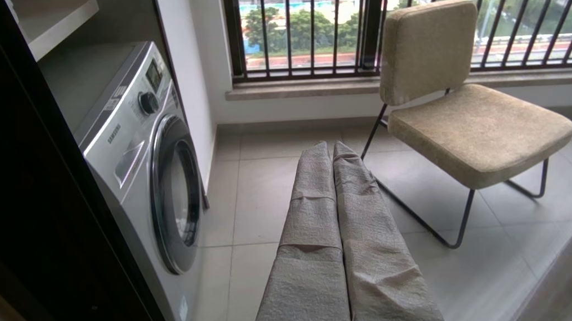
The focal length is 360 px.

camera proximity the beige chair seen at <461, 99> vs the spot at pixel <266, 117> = the beige chair seen at <461, 99>
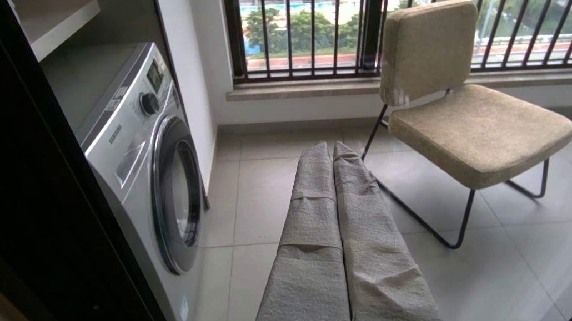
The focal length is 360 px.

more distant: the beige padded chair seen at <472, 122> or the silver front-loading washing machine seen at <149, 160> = the beige padded chair
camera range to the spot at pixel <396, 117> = 1.56 m
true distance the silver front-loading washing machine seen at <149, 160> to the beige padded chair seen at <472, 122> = 1.27 m
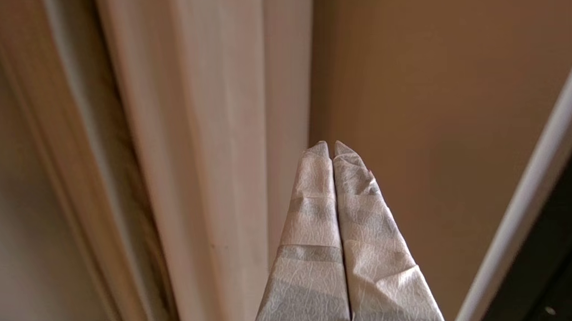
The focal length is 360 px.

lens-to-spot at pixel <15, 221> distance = 0.74 m
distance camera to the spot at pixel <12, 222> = 0.74 m
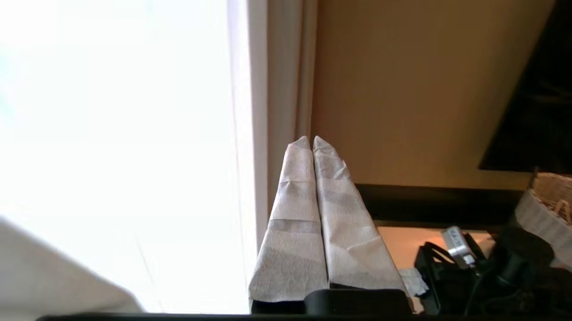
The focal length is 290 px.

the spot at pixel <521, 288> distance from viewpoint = 0.38 m
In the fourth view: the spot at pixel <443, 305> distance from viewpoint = 0.40 m
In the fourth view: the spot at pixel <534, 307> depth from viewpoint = 0.40 m
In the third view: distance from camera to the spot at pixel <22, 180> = 0.73 m
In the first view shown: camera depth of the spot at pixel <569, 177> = 1.74 m
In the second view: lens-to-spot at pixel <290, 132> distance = 2.15 m
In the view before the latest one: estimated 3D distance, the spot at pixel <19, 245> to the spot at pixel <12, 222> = 0.06 m
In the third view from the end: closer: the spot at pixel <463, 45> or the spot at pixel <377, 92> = the spot at pixel <463, 45>
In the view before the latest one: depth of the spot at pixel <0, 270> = 0.76 m
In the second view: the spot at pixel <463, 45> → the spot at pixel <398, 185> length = 0.70 m
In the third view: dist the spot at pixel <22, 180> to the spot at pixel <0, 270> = 0.21 m
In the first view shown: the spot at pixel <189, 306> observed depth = 1.16 m
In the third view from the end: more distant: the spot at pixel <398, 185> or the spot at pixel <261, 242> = the spot at pixel <398, 185>
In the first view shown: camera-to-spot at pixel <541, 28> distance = 2.00 m
